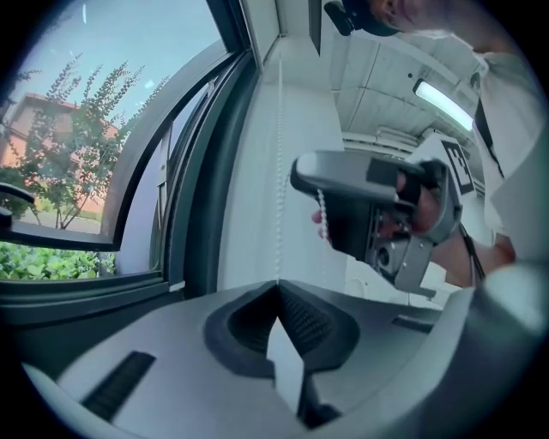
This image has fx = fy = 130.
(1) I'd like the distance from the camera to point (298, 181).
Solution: ~11.1 cm
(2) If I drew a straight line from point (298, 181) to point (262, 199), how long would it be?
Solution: ~13.4 cm
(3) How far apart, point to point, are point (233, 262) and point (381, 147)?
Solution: ~238.0 cm
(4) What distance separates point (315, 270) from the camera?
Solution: ~20.6 cm
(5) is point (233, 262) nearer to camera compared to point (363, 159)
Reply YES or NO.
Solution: NO
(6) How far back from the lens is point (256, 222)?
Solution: ~23.2 cm
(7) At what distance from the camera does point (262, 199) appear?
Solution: ~23.7 cm
